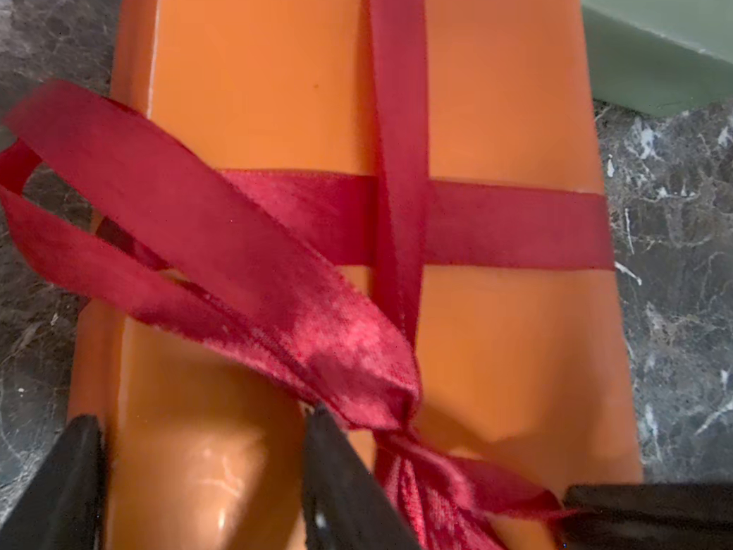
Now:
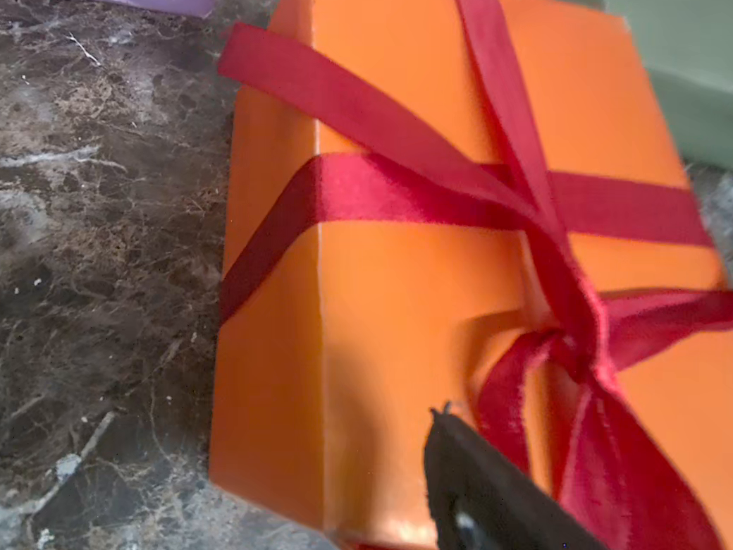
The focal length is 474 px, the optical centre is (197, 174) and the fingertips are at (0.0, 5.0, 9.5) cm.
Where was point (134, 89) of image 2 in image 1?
out of view
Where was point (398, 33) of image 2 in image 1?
out of view
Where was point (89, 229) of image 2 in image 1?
out of view
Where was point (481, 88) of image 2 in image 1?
[368, 61]
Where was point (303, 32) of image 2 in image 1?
out of view
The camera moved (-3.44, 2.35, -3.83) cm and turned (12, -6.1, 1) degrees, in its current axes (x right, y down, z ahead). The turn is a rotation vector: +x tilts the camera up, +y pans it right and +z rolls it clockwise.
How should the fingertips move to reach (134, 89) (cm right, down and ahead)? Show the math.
Match in image 1: out of view, so can't triangulate
Depth ≈ 26.2 cm
Right of the camera ≈ -3.5 cm
Down from the camera ≈ -4.4 cm
From the fingertips = (right, down, depth) − fingertips = (-3.5, -4.4, 26.2) − (0.0, 5.0, 9.5) = (-3.5, -9.4, 16.7) cm
Would the fingertips close on that exact spot? no
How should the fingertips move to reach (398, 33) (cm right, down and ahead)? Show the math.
Match in image 1: out of view, so can't triangulate
Depth ≈ 16.0 cm
Right of the camera ≈ 6.8 cm
Down from the camera ≈ -4.5 cm
From the fingertips = (right, down, depth) − fingertips = (6.8, -4.5, 16.0) − (0.0, 5.0, 9.5) = (6.8, -9.5, 6.5) cm
Would the fingertips close on that exact spot? no
